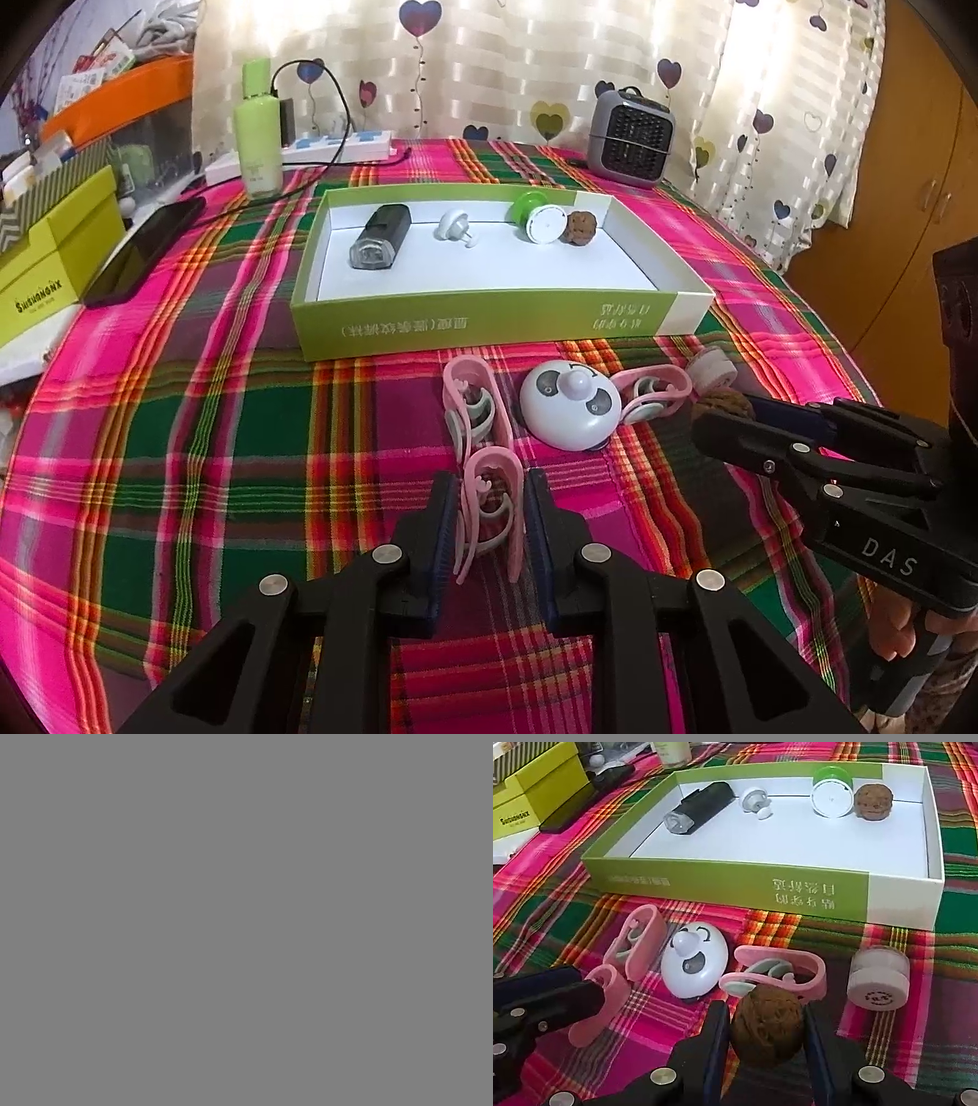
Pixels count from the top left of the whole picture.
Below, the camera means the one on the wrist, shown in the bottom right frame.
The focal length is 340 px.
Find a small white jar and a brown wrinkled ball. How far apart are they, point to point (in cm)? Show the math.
Small white jar: at (878, 978), depth ≈ 12.9 cm
Brown wrinkled ball: at (768, 1030), depth ≈ 10.6 cm
Difference in the image plane ≈ 4.6 cm
Depth difference = 12.9 − 10.6 = 2.3 cm
Distance = √(difference in the image plane² + depth difference²) = √(4.6² + 2.3²) = 5.1 cm
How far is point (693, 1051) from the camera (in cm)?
8.9
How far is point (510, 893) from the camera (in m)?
0.30
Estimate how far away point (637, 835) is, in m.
0.28
